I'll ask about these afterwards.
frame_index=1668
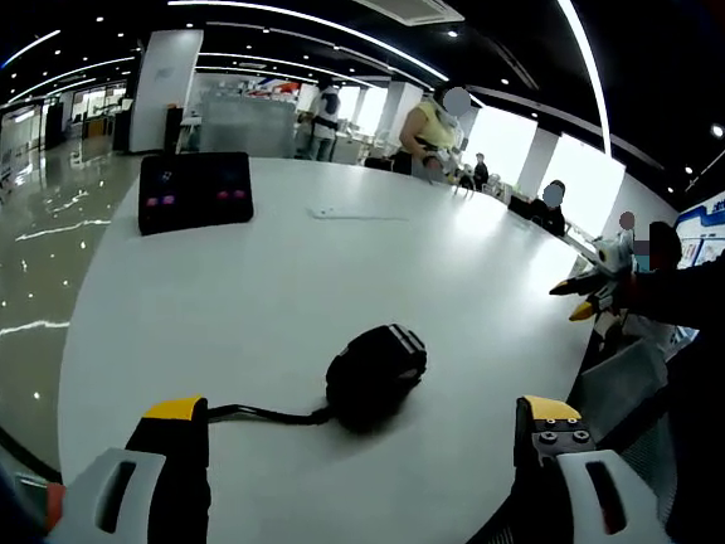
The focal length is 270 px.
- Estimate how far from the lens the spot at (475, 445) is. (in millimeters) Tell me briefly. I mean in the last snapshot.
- Close to 215 millimetres.
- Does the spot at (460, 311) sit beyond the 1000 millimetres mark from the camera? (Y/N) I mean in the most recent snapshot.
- N
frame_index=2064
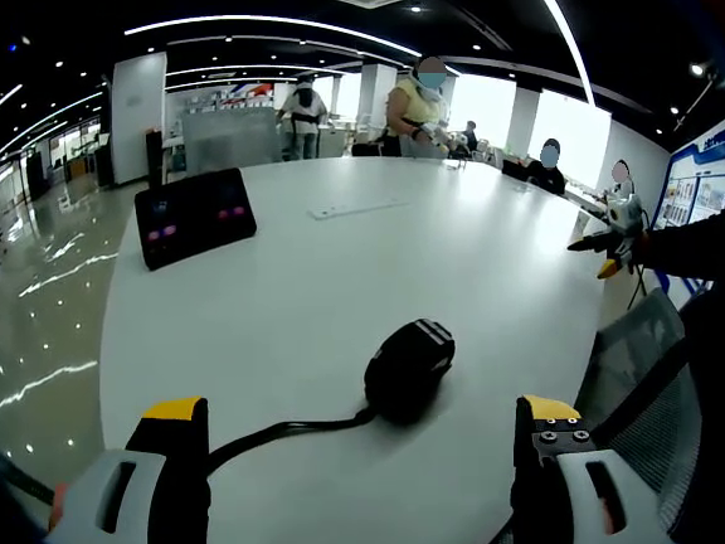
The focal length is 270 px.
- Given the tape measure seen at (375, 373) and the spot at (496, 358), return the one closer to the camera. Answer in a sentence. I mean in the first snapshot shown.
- The tape measure seen at (375, 373) sits closer.
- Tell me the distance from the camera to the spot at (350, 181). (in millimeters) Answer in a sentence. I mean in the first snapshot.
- That's 938 millimetres.
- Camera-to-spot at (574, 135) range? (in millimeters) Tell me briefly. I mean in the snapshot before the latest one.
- 3709 millimetres from the camera.
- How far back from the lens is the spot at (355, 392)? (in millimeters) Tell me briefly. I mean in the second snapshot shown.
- Maybe 247 millimetres.
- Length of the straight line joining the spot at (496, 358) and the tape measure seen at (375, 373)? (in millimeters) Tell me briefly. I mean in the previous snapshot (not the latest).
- Straight line: 243 millimetres.
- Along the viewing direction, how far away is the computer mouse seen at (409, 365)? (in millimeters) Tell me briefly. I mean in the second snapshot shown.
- Roughly 199 millimetres.
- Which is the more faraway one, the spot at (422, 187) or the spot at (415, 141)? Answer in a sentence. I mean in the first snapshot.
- The spot at (415, 141) is further.
